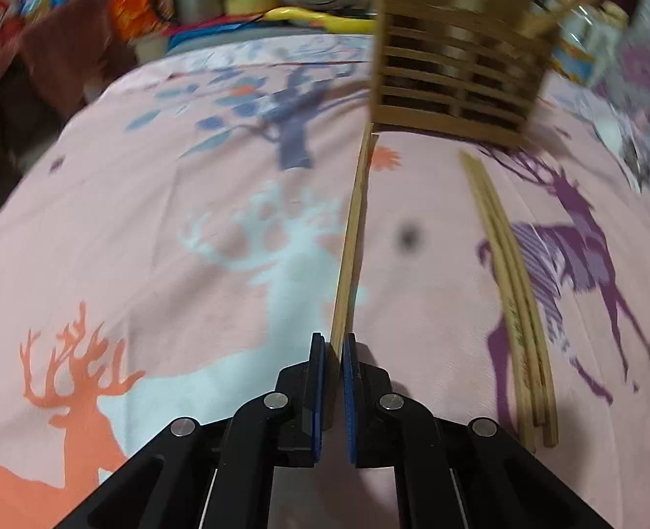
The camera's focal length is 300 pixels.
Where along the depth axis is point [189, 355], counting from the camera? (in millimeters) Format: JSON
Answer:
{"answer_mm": 121}
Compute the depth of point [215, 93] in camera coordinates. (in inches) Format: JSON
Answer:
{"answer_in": 10.4}
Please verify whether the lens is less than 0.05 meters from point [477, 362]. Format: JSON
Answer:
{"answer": false}
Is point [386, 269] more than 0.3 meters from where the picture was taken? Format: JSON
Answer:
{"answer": false}
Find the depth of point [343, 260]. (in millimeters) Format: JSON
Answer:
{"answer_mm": 151}
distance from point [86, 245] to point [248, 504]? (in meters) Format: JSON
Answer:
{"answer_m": 0.191}
